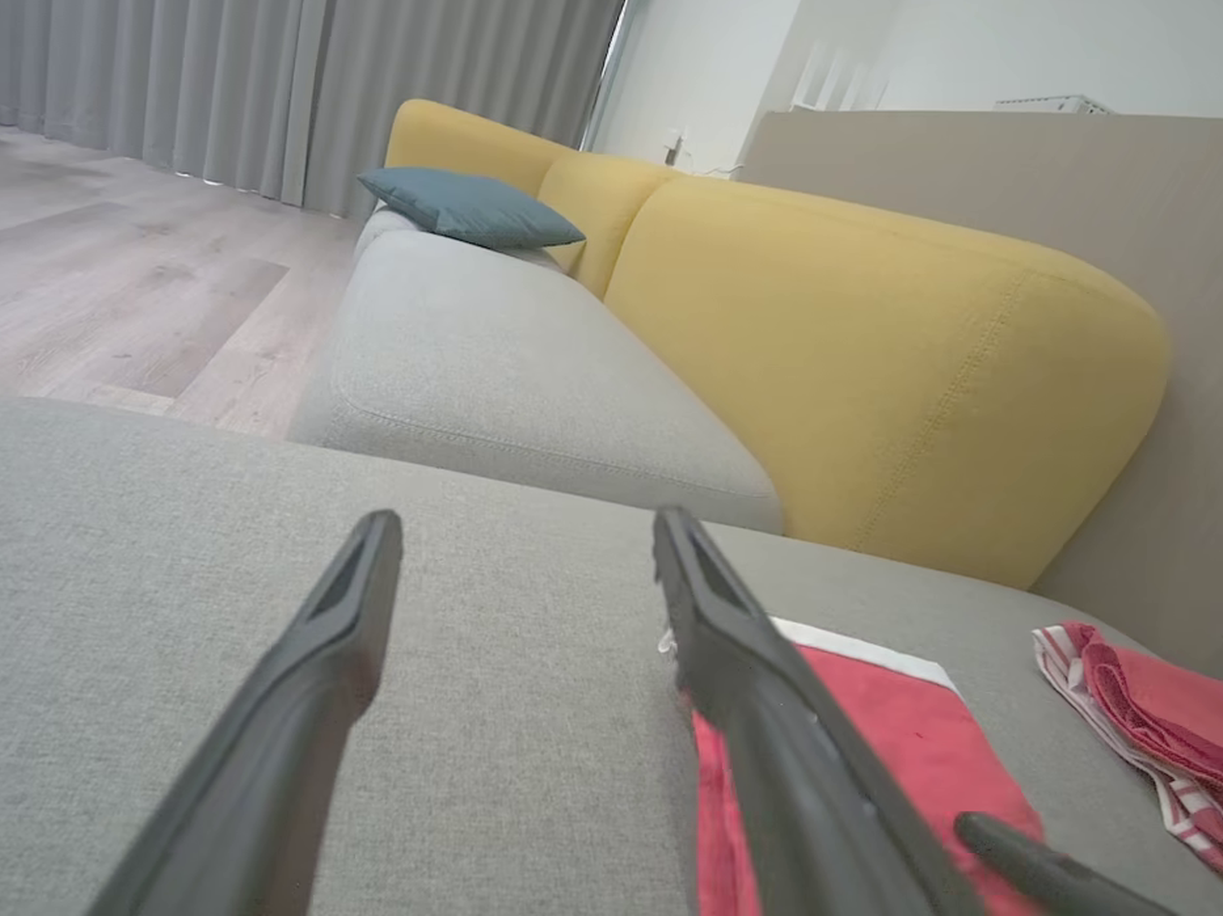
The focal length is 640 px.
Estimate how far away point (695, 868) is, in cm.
23.5
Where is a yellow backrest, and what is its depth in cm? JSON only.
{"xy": [922, 361], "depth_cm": 66.9}
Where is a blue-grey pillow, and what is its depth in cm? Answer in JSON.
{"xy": [462, 206], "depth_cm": 162.0}
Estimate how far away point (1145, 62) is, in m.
1.027
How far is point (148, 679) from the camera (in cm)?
23.9
